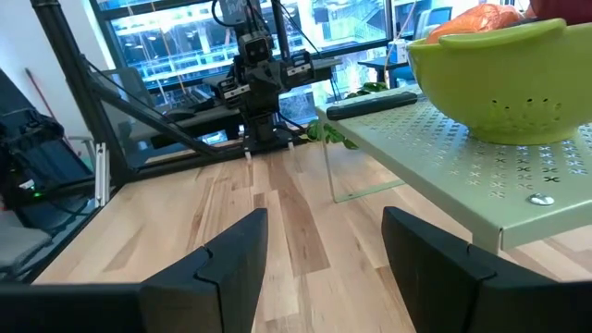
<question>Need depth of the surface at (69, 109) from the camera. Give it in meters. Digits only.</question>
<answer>3.056</answer>
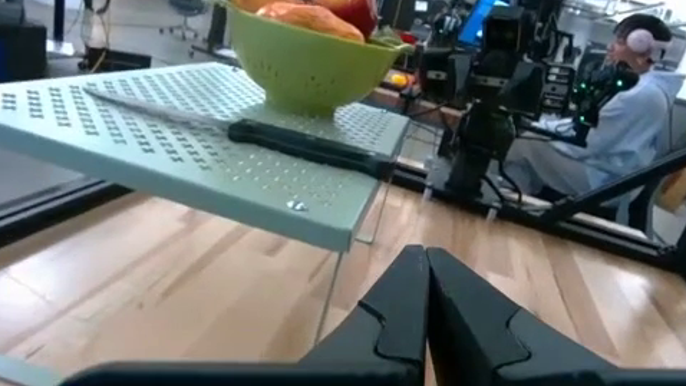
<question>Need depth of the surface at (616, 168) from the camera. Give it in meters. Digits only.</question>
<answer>1.933</answer>
